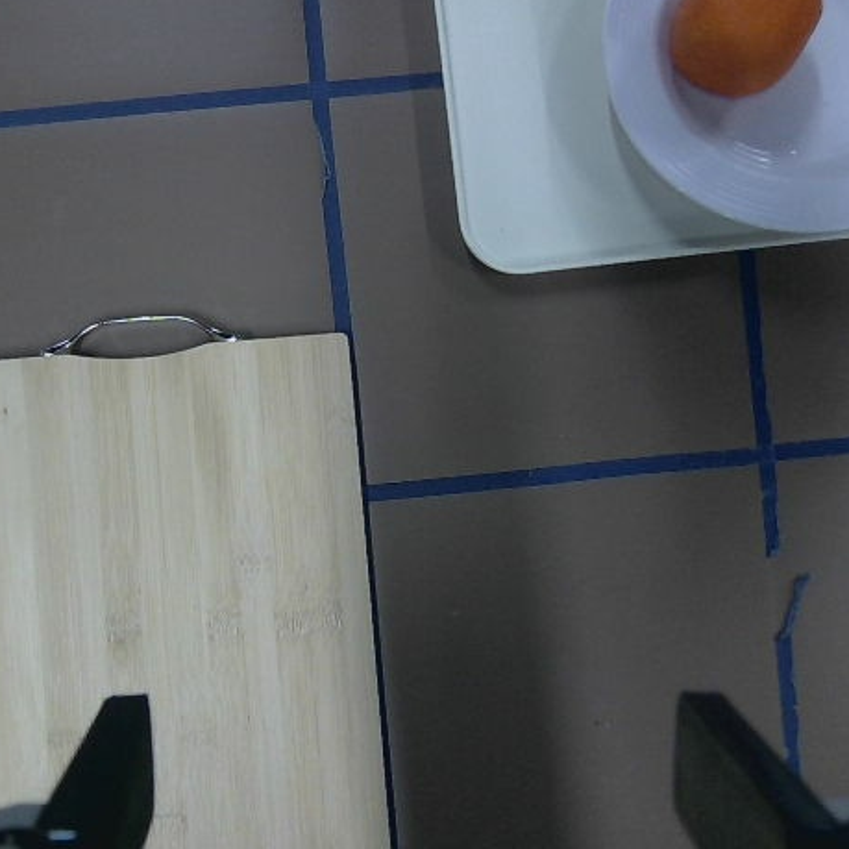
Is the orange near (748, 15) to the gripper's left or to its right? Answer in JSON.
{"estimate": "right"}
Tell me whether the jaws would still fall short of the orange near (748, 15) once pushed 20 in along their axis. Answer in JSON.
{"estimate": false}
